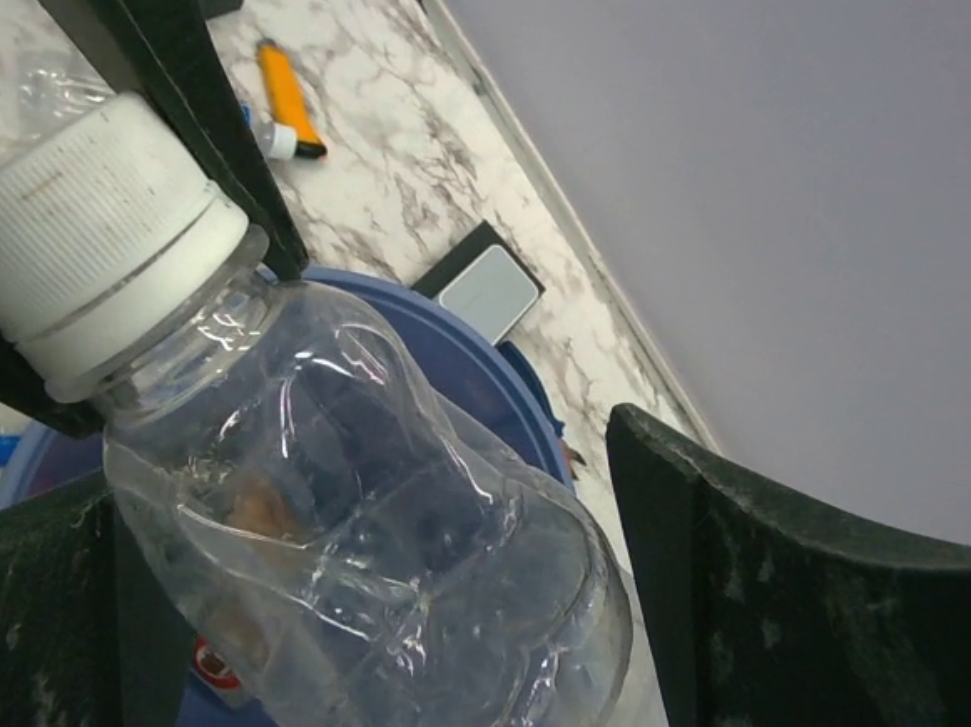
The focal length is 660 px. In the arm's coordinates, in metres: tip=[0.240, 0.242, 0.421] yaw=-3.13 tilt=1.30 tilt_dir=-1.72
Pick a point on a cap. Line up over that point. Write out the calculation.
Cap: pixel (74, 246)
Going straight down, the gripper lands at: (173, 544)
Offset right in the image: about -0.072 m
Offset up in the image: about -0.003 m
Image right, in the arm's axes = (cos(yaw), sin(yaw)) = (cos(-3.13), sin(-3.13)) = (-1.000, -0.012)
Image up, in the arm's axes = (-sin(yaw), cos(yaw)) = (0.012, -1.000)
Move = offset right * image right + offset up * image up = -0.072 * (-1.000, -0.012) + (-0.003) * (0.012, -1.000) = (0.072, 0.004) m
Goal = tip + move = (0.240, 0.242) + (0.072, 0.004) = (0.312, 0.246) m
Distance to move = sqrt(0.072^2 + 0.004^2) = 0.072 m
Already lined up (within 0.02 m)? 0.072 >= 0.02, so no
